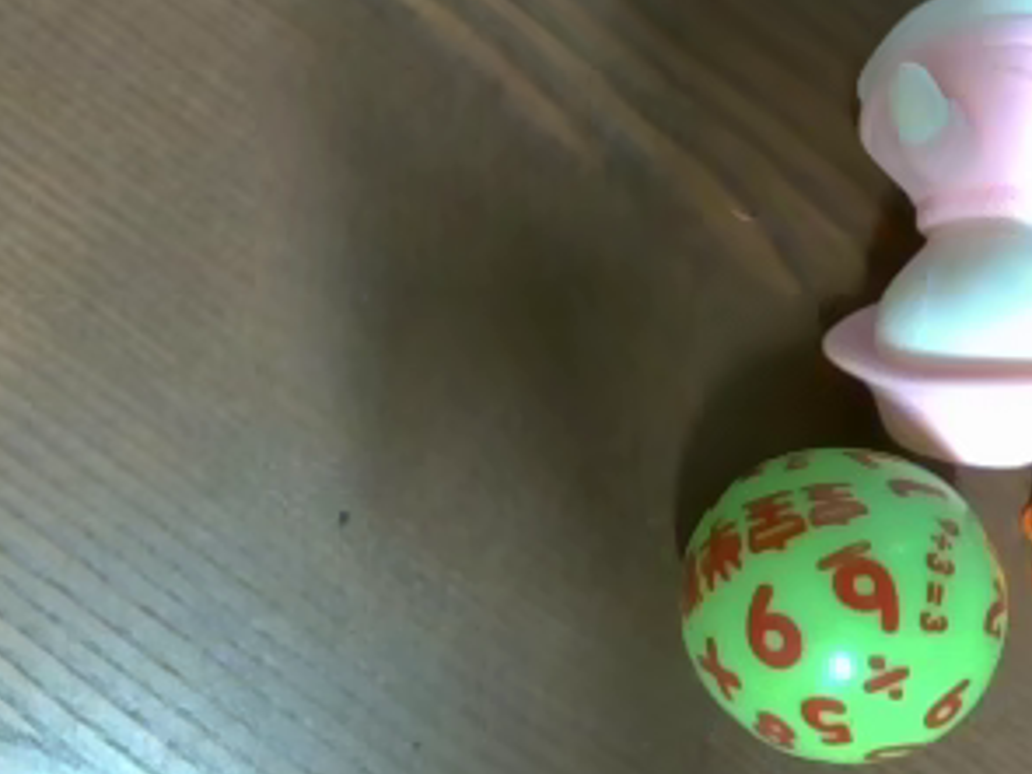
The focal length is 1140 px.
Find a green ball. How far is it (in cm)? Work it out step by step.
Pixel: (841, 565)
Edge pixels: (683, 605), (1005, 605)
Size in pixels = 1005 - 683 = 322 px
Real size ≈ 6.1 cm
Distance = focal length * real size / size in pixels = 1140 * 6.1 / 322 = 21.6 cm
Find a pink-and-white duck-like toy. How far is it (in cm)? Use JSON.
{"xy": [995, 85], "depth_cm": 23.5}
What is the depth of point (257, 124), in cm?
26.3
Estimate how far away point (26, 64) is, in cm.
25.7
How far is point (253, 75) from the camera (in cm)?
26.3
